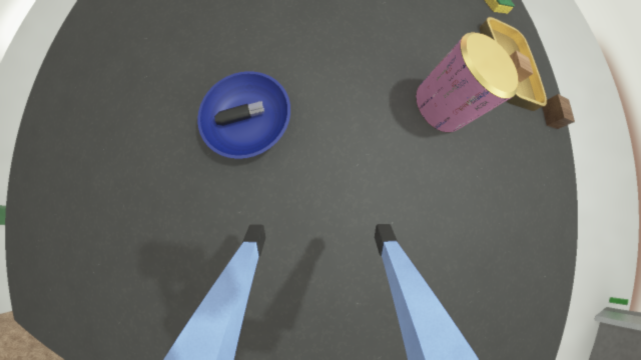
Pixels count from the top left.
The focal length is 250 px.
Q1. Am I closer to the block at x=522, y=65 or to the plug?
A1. plug

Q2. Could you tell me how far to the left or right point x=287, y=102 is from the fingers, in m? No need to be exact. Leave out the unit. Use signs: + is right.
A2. -0.03

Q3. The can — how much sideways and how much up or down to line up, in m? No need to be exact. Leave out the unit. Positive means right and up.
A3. [0.13, 0.10]

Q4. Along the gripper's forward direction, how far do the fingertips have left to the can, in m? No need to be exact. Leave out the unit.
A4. 0.07

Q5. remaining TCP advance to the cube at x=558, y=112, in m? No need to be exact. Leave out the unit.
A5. 0.16

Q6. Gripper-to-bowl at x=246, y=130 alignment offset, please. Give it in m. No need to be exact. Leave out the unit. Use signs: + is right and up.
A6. [-0.08, 0.04]

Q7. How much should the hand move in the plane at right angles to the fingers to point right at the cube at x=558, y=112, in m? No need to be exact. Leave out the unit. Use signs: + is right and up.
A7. [0.40, 0.09]

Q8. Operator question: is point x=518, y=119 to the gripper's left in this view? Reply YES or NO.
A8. NO

